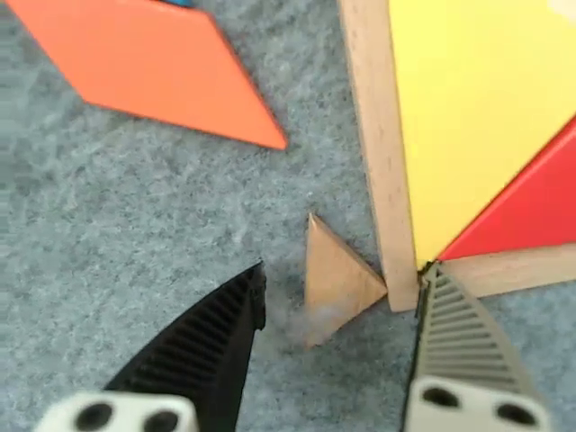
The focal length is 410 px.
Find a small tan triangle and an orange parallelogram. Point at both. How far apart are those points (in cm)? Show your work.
Small tan triangle: pixel (335, 280), depth ≈ 11.6 cm
Orange parallelogram: pixel (154, 63), depth ≈ 8.9 cm
Offset across the image ≈ 6.7 cm
Depth offset = 11.6 - 8.9 = 2.7 cm
Distance = √(offset across the image² + depth offset²) = √(6.7² + 2.7²) = 7.2 cm
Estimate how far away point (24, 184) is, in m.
0.111
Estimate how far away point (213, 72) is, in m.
0.090
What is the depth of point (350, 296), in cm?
11.9
